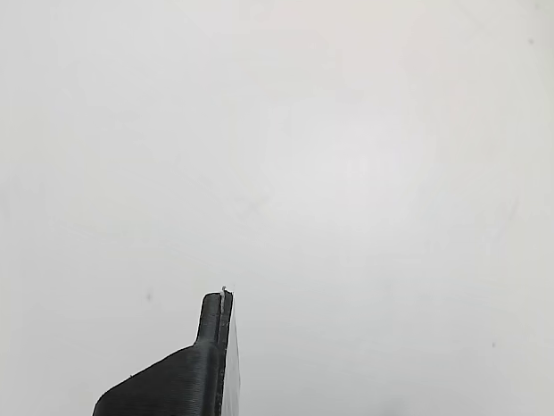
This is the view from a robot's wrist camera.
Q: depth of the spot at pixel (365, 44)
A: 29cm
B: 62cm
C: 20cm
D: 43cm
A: A: 29cm
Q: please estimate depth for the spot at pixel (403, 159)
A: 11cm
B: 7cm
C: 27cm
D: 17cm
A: C: 27cm
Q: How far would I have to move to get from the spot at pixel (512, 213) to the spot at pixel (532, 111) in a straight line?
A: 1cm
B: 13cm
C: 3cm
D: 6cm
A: D: 6cm
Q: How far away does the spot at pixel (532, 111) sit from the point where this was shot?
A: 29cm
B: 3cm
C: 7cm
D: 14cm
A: A: 29cm
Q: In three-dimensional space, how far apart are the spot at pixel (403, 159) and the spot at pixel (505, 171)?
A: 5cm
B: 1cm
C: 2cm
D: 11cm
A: A: 5cm
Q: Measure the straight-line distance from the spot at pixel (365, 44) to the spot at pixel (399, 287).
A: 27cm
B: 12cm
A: B: 12cm
